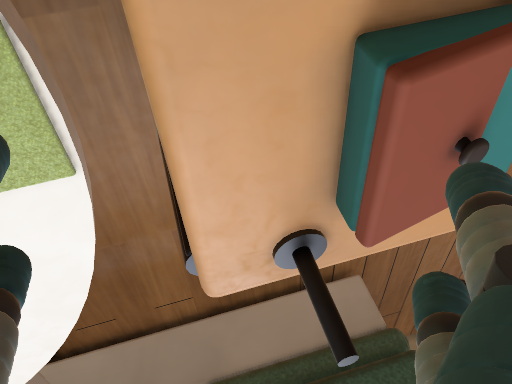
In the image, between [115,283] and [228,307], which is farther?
[228,307]

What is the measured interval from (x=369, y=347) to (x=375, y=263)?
548 mm

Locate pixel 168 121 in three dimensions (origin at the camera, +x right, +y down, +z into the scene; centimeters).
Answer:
(-7.3, -5.9, 36.7)

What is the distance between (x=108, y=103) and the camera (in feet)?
4.056

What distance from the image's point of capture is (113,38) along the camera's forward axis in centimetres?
111.1

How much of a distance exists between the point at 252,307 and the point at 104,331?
70.4cm

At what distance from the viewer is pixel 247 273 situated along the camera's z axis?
56.4 centimetres

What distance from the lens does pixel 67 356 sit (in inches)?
84.29

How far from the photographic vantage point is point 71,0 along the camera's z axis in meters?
1.022

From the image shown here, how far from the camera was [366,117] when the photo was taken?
0.367 meters

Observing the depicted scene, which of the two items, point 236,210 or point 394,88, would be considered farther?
point 236,210

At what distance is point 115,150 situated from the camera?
4.452 feet

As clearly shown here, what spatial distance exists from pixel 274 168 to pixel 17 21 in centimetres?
25.3

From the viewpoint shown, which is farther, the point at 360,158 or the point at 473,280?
the point at 360,158

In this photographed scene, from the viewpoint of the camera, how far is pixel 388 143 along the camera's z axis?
353 millimetres

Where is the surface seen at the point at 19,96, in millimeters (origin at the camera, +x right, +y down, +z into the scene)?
(-197, -80, 368)

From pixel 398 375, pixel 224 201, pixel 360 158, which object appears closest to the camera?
pixel 360 158

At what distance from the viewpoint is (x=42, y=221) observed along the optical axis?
19.06 inches

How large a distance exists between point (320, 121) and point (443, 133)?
10.7 centimetres

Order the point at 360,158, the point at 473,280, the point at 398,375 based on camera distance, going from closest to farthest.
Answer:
the point at 473,280 → the point at 360,158 → the point at 398,375

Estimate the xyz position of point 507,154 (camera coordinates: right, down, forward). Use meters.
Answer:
(0.255, -0.038, 0.448)

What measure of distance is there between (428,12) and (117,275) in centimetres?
167.6

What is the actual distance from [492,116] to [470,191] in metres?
0.341
